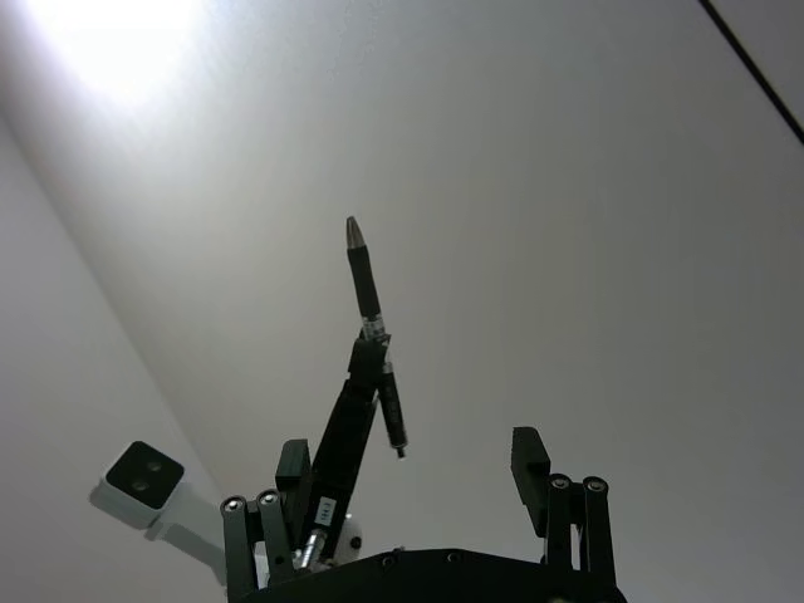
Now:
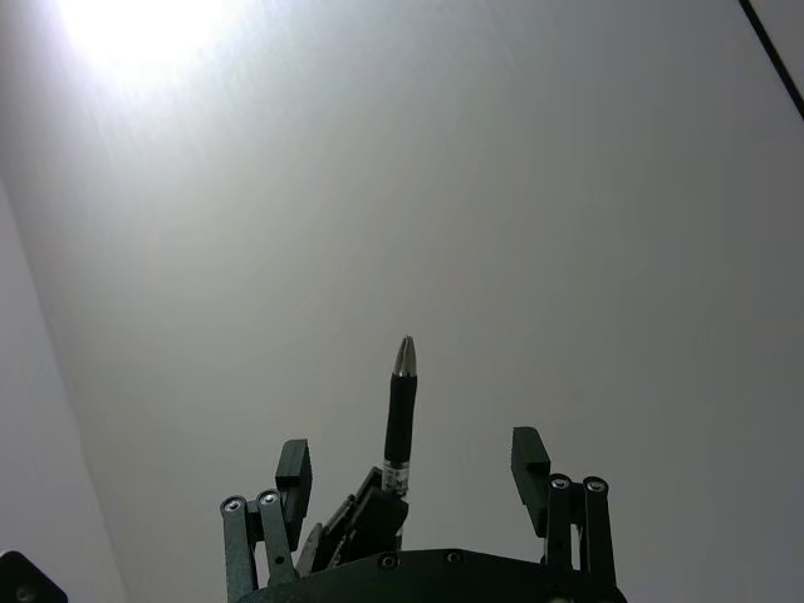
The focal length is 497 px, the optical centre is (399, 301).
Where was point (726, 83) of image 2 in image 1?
out of view
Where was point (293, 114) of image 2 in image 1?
[269, 82]
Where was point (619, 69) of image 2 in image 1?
out of view
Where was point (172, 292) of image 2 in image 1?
[208, 262]
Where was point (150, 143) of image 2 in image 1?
[157, 136]
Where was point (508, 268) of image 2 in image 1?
[470, 177]
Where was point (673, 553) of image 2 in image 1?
[641, 384]
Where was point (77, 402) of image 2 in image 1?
[155, 374]
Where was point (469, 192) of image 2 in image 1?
[427, 118]
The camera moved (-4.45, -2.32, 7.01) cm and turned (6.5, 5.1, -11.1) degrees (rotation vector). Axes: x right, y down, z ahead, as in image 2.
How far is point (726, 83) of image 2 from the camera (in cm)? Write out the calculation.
In image 1: out of view, so can't triangulate
Depth ≈ 29.6 cm
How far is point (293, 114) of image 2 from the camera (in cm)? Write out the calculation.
In image 1: (269, 82)
Lens distortion: small
Corrected for the turn = (269, 82) rotated by (-6.5, -5.1, 11.1) degrees = (267, 118)
Disparity in x = 267 − 293 = -26 px
Pixels from centre = 267 − 399 = -132 px
Depth = (focal length × move right − pixels from centre × move ahead) / disparity = (497 × (-4.45) − (-132) × 7.01) / (-26) = (-2211.65 − (-925.32)) / (-26) = -1286.33 / (-26) = 49.5 cm
